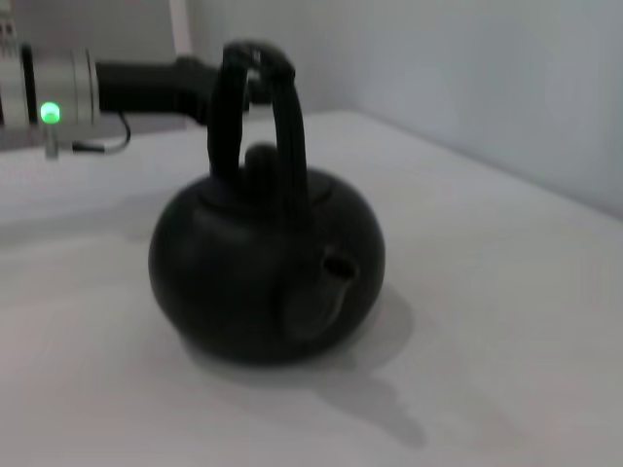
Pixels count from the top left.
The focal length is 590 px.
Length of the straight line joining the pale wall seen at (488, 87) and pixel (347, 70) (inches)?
Going straight from the pale wall seen at (488, 87) to pixel (347, 70) covers 10.6 in.

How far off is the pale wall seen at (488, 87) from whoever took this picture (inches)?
Seen from the camera, the pale wall seen at (488, 87) lies at a depth of 23.3 in.

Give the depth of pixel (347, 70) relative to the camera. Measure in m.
The depth of pixel (347, 70) is 0.812 m.

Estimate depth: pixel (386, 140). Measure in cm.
The depth of pixel (386, 140) is 69.6 cm.

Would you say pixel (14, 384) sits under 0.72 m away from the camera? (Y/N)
Y

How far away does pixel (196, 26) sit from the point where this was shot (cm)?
The camera is separated from pixel (196, 26) by 130.8 cm.

